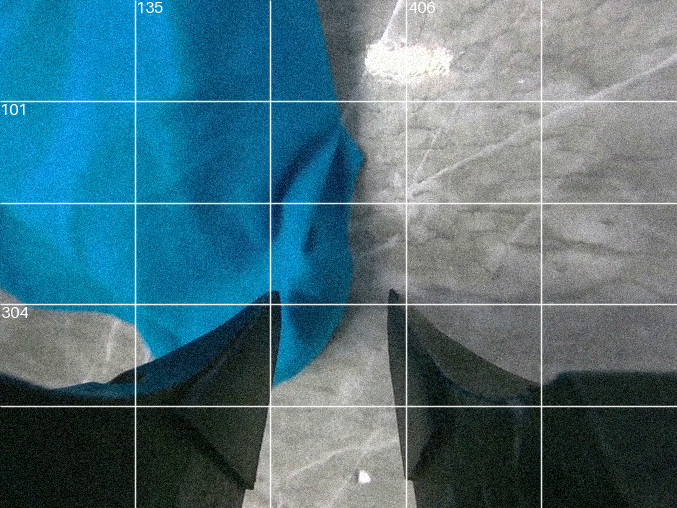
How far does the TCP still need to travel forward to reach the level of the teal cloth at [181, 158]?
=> 21 millimetres
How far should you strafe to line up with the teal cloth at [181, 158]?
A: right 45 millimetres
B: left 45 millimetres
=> B
